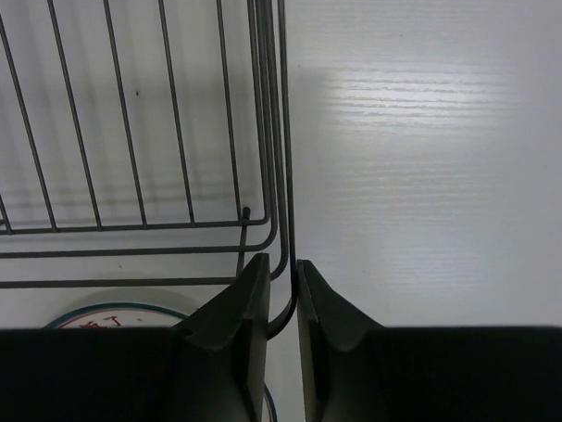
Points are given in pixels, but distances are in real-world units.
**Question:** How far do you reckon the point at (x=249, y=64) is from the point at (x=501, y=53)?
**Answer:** Around 14.3 centimeters.

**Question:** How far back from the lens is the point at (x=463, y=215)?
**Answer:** Around 22.9 centimeters.

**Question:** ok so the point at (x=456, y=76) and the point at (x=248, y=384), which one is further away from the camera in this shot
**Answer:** The point at (x=456, y=76).

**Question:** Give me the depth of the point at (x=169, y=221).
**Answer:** Around 24.4 centimeters.

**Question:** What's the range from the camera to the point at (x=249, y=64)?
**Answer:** Around 21.3 centimeters.

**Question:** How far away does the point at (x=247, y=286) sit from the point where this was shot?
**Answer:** Around 11.0 centimeters.

